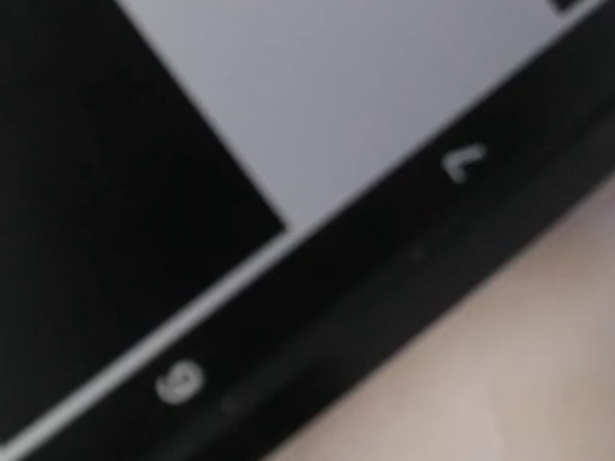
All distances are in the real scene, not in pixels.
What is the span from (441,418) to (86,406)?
4.1 centimetres

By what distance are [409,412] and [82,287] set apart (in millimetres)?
41

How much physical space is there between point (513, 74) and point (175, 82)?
3.1cm

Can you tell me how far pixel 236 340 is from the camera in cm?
8.3

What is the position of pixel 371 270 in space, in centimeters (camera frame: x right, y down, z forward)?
(0.6, 0.4, 8.5)

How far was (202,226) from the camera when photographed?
0.269 feet

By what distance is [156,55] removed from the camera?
3.15 inches

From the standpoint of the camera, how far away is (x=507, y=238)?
0.287 ft

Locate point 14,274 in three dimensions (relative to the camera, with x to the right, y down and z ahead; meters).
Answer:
(-0.024, 0.004, 0.079)

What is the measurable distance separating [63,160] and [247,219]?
0.02 m

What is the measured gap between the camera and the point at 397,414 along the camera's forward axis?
0.342 feet

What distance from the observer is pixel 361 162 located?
84 mm

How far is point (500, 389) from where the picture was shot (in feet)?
0.35

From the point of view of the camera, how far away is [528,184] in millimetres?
88

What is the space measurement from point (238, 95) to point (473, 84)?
0.84 inches

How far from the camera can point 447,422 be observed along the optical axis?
0.10 m

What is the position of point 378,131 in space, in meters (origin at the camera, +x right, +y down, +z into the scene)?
(0.006, -0.009, 0.084)
